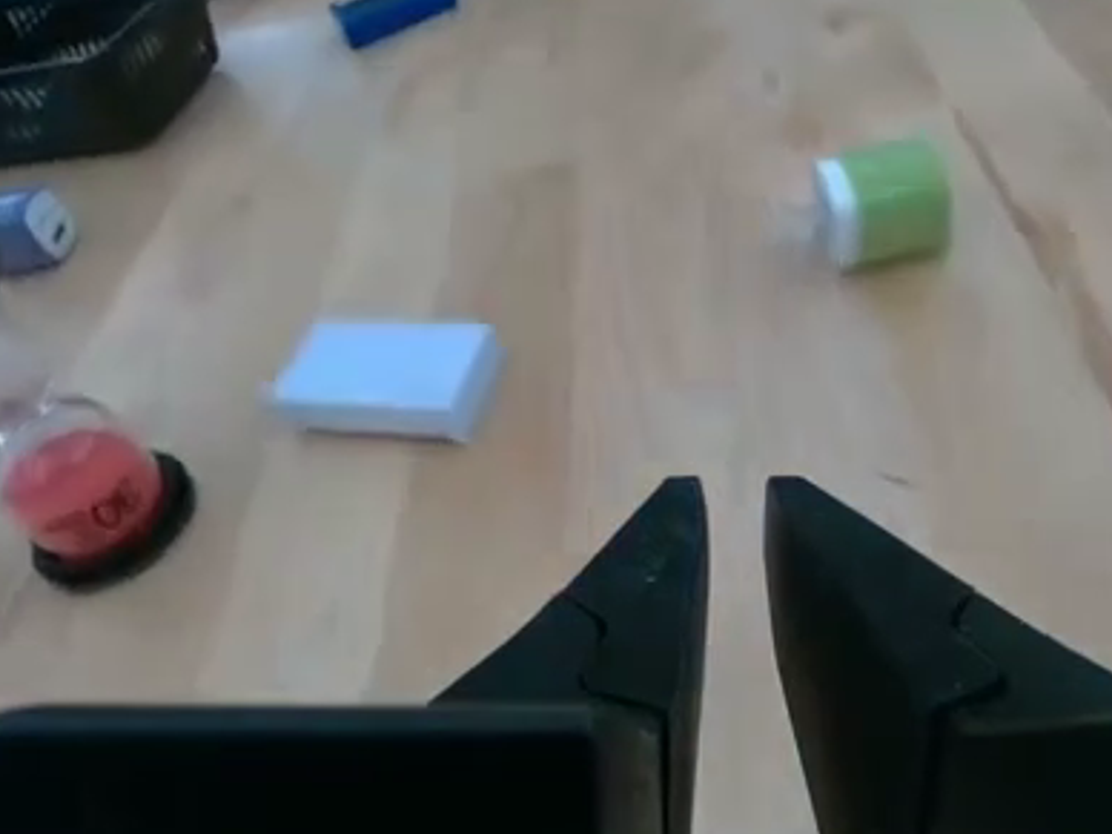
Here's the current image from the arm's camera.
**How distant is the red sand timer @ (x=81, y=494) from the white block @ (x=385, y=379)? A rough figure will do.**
about 8 centimetres

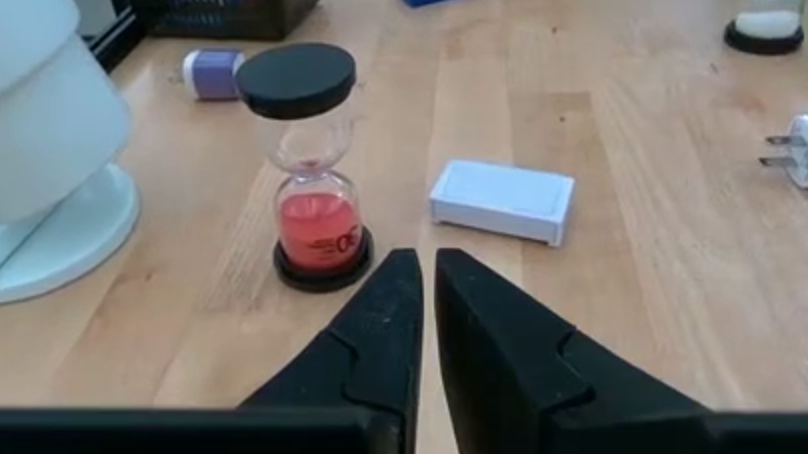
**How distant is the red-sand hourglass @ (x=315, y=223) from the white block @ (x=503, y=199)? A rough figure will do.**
about 9 centimetres

